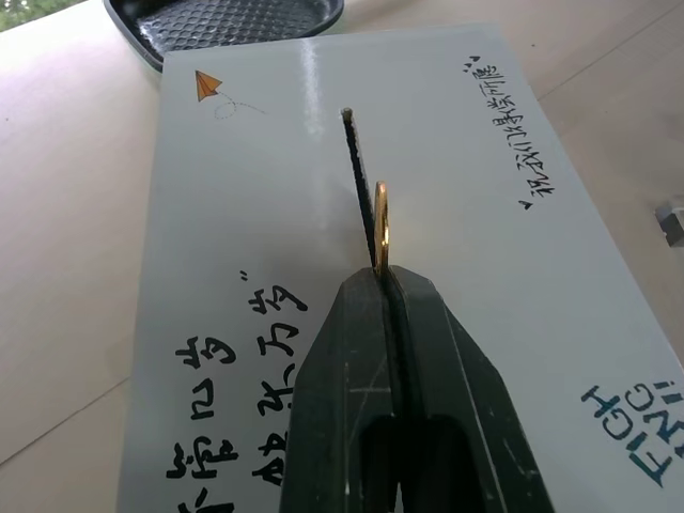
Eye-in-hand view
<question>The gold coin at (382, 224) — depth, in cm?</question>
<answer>approx. 11.0 centimeters</answer>
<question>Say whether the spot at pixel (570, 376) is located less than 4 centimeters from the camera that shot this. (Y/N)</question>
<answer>N</answer>
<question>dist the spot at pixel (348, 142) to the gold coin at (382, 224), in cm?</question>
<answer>approx. 3.5 centimeters</answer>
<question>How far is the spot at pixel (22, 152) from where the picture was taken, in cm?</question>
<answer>approx. 31.1 centimeters</answer>
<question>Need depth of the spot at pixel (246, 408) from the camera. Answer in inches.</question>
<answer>approx. 3.7 inches</answer>
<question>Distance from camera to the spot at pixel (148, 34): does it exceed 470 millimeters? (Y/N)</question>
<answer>N</answer>
